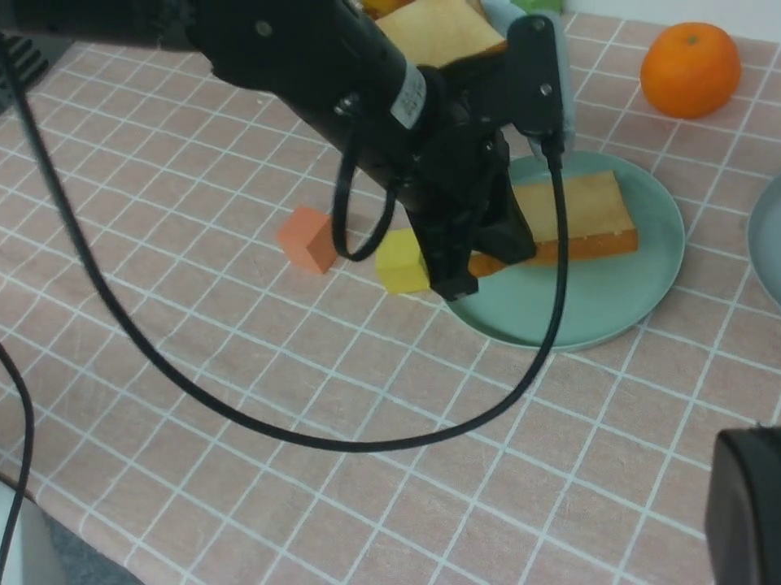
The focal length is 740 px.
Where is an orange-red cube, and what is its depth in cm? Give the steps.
Location: (307, 240)
Opposite edges: (297, 265), (323, 213)
Size in pixels = sqrt((323 - 297)**2 + (265 - 213)**2) = 58 px
Actual size ~ 4.8 cm
Depth = focal length * actual size / size in pixels = 740 * 4.8 / 58 = 61.2 cm
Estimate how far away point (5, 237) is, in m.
0.704
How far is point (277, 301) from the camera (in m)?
0.591
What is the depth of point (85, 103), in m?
0.809
